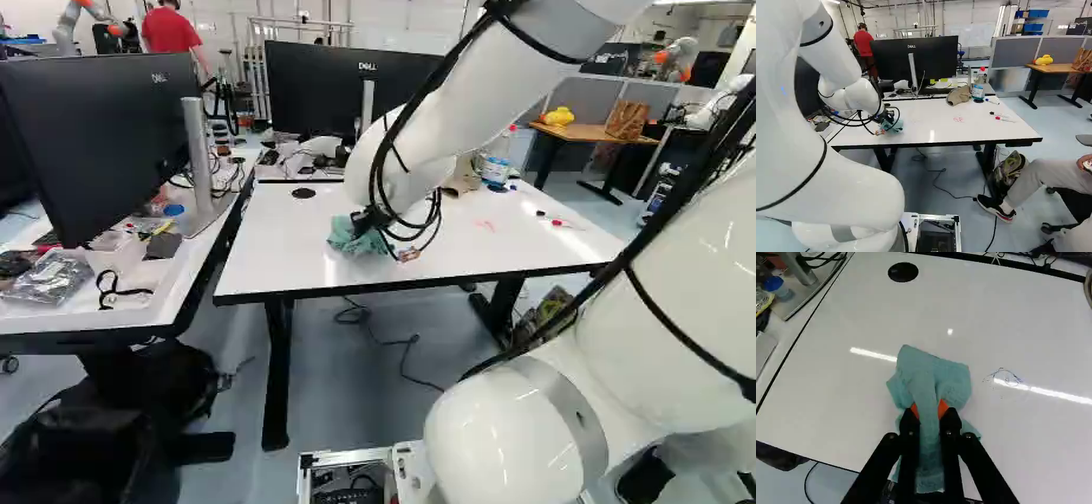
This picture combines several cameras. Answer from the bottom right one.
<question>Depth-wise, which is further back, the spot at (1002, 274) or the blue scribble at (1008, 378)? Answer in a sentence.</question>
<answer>Of the spot at (1002, 274) and the blue scribble at (1008, 378), the more remote from the camera is the spot at (1002, 274).</answer>
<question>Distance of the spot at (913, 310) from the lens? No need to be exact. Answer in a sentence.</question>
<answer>The z-distance from the camera to the spot at (913, 310) is 32 cm.</answer>
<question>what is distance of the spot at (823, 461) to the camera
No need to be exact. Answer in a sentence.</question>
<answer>In camera coordinates, the spot at (823, 461) has a depth of 21 cm.</answer>
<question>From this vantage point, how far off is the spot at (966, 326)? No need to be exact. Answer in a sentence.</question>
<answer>The estimated depth of the spot at (966, 326) from the camera is 31 cm.</answer>
